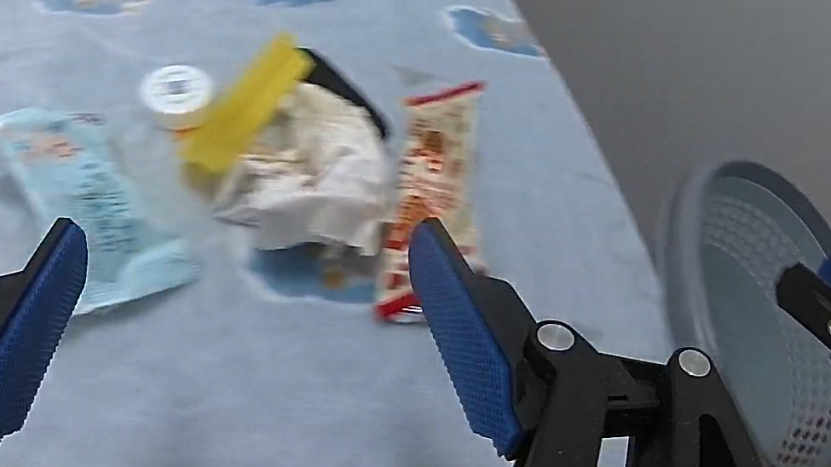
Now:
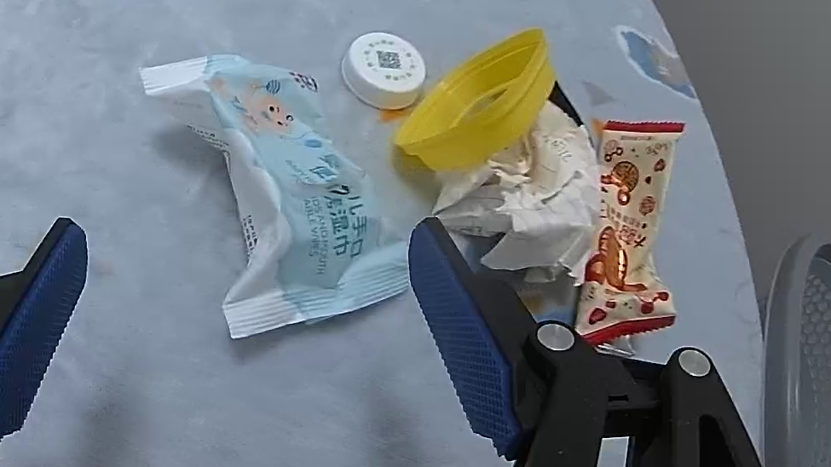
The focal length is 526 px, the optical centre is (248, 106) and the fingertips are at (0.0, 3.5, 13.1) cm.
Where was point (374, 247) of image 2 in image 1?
[150, 244]
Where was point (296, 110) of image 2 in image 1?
[83, 142]
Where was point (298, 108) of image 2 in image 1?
[83, 141]
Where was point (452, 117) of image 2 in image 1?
[209, 124]
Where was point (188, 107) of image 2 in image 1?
out of view
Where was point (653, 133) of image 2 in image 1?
[454, 98]
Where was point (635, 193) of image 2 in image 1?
[447, 159]
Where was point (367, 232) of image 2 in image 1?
[137, 231]
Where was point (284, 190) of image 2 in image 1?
[51, 204]
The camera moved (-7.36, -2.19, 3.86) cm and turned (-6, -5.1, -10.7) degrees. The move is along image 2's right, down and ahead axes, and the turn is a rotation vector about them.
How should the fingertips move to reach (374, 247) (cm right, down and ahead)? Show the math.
In image 1: (150, 244)
Lens distortion: small
With the camera's turn undone = (150, 244) rotated by (6, 5.1, 10.7) degrees = (181, 170)
Disparity in x = 181 − 374 = -193 px
Pixels from centre = 181 − 248 = -67 px
Depth = (focal length × move right − pixels from centre × move ahead) / disparity = (526 × (-7.36) − (-67) × 3.86) / (-193) = (-3871.36 − (-258.62)) / (-193) = -3612.74 / (-193) = 18.7 cm
Right of the camera ≈ 4.7 cm
Down from the camera ≈ 5.3 cm
From the fingertips = (right, down, depth) − fingertips = (4.7, 5.3, 18.7) − (0.0, 3.5, 13.1) = (4.7, 1.8, 5.6) cm
Would the fingertips close on that exact spot? no
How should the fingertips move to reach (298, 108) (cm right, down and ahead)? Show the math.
In image 1: (83, 141)
Lens distortion: small
With the camera's turn undone = (83, 141) rotated by (6, 5.1, 10.7) degrees = (134, 60)
Disparity in x = 134 − 298 = -164 px
Pixels from centre = 134 − 248 = -114 px
Depth = (focal length × move right − pixels from centre × move ahead) / disparity = (526 × (-7.36) − (-114) × 3.86) / (-164) = (-3871.36 − (-440.04)) / (-164) = -3431.32 / (-164) = 20.9 cm
Right of the camera = (x − centre x) × depth / focal length = (298 − 248) × 20.9 / 526 = 2.0 cm
Down from the camera = (y − centre y) × depth / focal length = (108 − 106) × 20.9 / 526 = 0.1 cm
From the fingertips = (right, down, depth) − fingertips = (2.0, 0.1, 20.9) − (0.0, 3.5, 13.1) = (2.0, -3.4, 7.8) cm
Would the fingertips close on that exact spot? no
